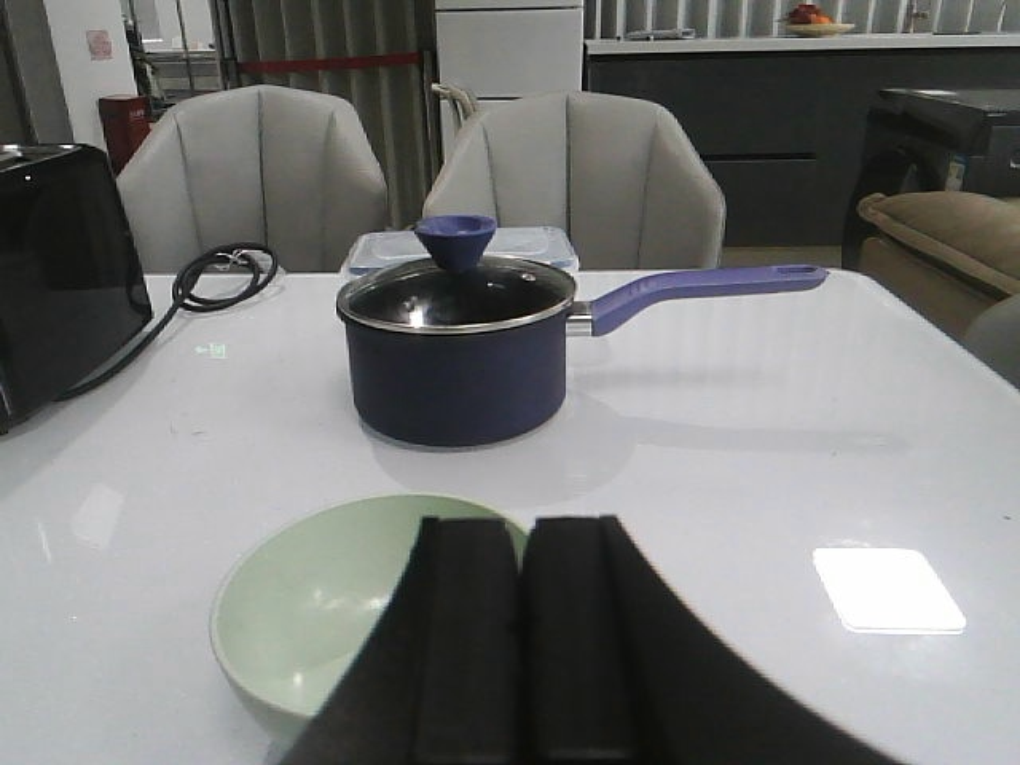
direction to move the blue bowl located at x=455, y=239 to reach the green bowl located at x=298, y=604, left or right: left
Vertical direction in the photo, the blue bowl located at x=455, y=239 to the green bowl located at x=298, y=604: down.
